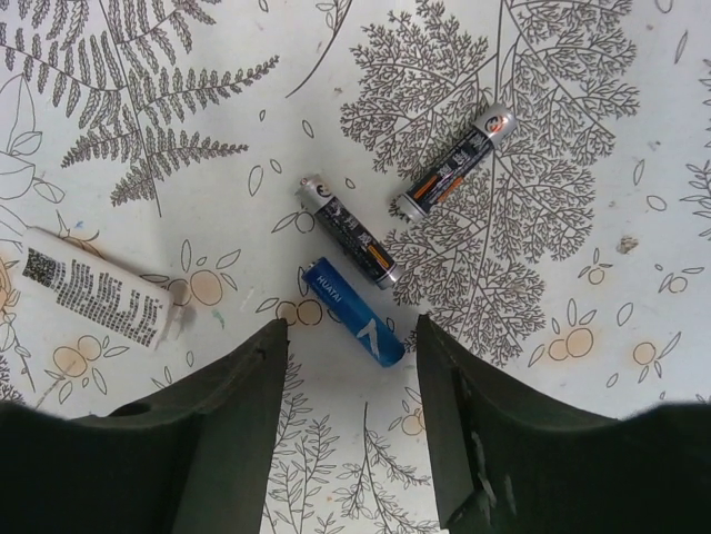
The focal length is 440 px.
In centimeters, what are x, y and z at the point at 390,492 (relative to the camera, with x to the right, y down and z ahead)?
(1.4, 8.7, 17.1)

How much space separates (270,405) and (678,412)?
0.10m

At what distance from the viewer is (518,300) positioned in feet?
0.49

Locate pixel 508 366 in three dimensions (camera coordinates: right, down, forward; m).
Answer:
(0.055, 0.034, 0.156)

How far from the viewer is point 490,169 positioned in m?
0.14

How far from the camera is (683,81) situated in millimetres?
131

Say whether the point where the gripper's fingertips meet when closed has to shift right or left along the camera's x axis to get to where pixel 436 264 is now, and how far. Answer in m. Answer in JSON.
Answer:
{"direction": "right", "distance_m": 0.028}

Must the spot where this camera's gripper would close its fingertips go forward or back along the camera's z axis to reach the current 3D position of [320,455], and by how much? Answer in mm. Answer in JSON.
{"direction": "forward", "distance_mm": 18}

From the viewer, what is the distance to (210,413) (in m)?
0.07

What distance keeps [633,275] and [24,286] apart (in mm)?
210

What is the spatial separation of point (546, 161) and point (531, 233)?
0.02 m

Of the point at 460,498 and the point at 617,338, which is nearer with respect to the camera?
the point at 460,498

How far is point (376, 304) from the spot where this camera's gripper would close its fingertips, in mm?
12

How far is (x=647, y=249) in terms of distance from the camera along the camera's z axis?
0.14m

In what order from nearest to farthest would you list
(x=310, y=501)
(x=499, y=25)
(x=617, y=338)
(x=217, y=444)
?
(x=217, y=444)
(x=499, y=25)
(x=617, y=338)
(x=310, y=501)

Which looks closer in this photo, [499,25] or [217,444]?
[217,444]

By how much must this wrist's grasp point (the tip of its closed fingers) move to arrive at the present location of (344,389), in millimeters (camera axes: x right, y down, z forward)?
(-3, 24, 11)

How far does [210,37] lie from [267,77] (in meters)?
0.02

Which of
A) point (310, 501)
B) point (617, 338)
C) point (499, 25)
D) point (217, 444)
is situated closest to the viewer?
point (217, 444)

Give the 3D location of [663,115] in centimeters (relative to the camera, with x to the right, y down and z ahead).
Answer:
(9.5, -4.8, 13.4)

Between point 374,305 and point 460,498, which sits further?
point 374,305

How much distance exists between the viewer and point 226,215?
14.4cm

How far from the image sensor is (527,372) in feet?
0.52

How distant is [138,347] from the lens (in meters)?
0.16

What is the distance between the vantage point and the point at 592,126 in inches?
5.31

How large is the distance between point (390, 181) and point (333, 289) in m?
0.04

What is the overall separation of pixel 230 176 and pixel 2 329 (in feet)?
0.34
